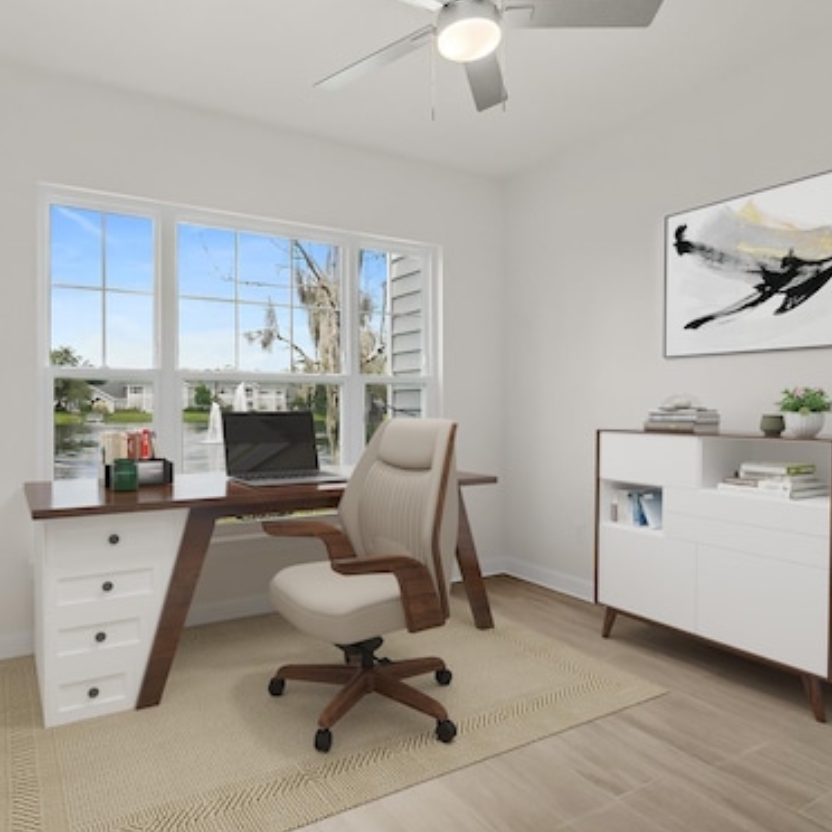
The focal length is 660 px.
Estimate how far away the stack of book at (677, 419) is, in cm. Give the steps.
Edges: (646, 417), (720, 421)
Real size ≈ 35.5 cm
Apparent size = sqrt((720 - 646)^2 + (421 - 417)^2) = 74 px
Distance = focal length * real size / apparent size = 660 * 35.5 / 74 = 316.6 cm
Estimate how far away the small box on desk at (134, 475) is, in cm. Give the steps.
Edges: (103, 475), (173, 474)
Real size ≈ 30.9 cm
Apparent size = sqrt((173 - 103)^2 + (475 - 474)^2) = 70 px
Distance = focal length * real size / apparent size = 660 * 30.9 / 70 = 291.3 cm
